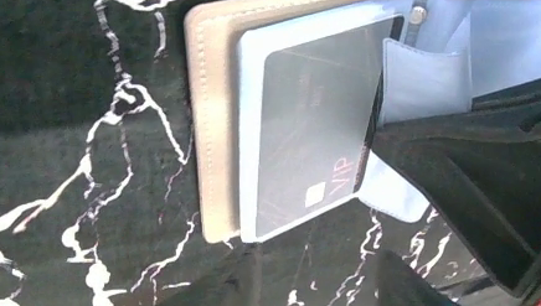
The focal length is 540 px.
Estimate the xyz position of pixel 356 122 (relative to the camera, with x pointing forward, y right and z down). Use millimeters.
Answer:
(198, 32, -11)

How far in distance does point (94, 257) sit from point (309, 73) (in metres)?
0.105

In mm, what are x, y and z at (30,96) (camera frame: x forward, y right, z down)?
(154, -65, -15)

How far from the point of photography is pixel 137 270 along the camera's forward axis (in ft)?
0.714

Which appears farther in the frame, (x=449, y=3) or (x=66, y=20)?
(x=449, y=3)

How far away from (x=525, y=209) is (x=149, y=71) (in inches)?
4.81

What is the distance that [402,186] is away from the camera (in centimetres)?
22.2

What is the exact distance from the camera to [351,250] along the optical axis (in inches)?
10.81

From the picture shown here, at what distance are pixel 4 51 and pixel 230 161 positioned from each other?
80 mm

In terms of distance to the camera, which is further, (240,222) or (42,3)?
(240,222)

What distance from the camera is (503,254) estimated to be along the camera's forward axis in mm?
175

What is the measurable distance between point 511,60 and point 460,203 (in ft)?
0.191

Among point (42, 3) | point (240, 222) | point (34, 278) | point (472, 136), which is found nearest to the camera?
point (42, 3)

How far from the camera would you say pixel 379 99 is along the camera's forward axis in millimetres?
196

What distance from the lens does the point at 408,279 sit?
11.0 cm

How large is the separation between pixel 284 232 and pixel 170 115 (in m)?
0.088

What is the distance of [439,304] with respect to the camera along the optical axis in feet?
0.315

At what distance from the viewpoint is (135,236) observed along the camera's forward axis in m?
0.205

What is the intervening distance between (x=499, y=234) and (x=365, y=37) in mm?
81

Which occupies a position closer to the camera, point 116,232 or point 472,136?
point 472,136

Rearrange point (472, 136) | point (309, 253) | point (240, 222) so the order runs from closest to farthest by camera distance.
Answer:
point (472, 136)
point (240, 222)
point (309, 253)

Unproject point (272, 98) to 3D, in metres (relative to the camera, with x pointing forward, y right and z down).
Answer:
(0.169, 0.001, -0.017)

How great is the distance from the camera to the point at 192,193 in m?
0.202
